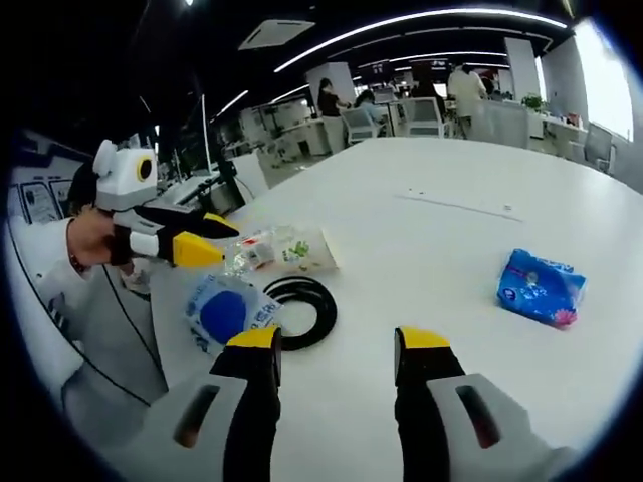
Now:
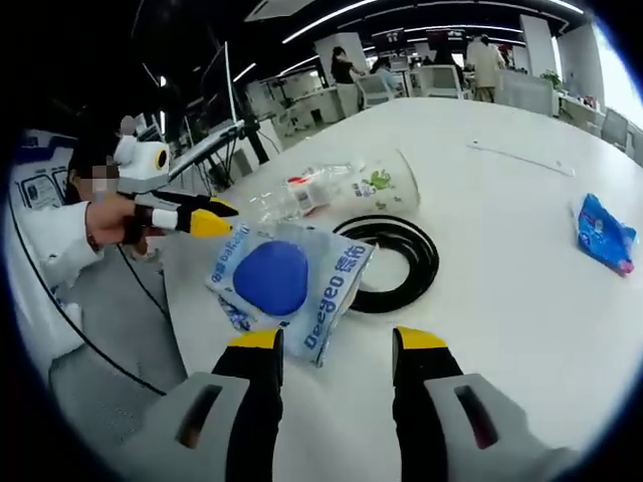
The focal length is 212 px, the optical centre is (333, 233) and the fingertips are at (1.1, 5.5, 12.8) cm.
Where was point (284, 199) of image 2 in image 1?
[237, 257]
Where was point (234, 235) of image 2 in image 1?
[202, 281]
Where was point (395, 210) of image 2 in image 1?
[315, 270]
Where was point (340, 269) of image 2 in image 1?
[257, 320]
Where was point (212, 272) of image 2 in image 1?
[186, 309]
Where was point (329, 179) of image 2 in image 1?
[272, 240]
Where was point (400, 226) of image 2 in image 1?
[315, 285]
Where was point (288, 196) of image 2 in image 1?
[241, 254]
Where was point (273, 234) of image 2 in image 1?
[228, 285]
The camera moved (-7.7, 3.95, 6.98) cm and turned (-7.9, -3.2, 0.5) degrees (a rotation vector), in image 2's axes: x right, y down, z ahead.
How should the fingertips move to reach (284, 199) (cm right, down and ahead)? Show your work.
In image 1: (237, 257)
Lens distortion: too large to triangulate
Estimated depth ≈ 27.4 cm
Right of the camera = (x − centre x) × depth ÷ focal length = (284 − 333) × 27.4 ÷ 212 = -6.3 cm
Down from the camera = (y − centre y) × depth ÷ focal length = (199 − 233) × 27.4 ÷ 212 = -4.4 cm
From the fingertips = (right, down, depth) − fingertips = (-6.3, -4.4, 27.4) − (1.1, 5.5, 12.8) = (-7.4, -9.9, 14.6) cm
Between the fingers? no
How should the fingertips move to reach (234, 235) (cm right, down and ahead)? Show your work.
In image 1: (202, 281)
Lens distortion: too large to triangulate
Estimated depth ≈ 27.2 cm
Right of the camera ≈ -13.7 cm
Down from the camera ≈ 0.3 cm
From the fingertips = (right, down, depth) − fingertips = (-13.7, 0.3, 27.2) − (1.1, 5.5, 12.8) = (-14.8, -5.2, 14.4) cm
Between the fingers? no
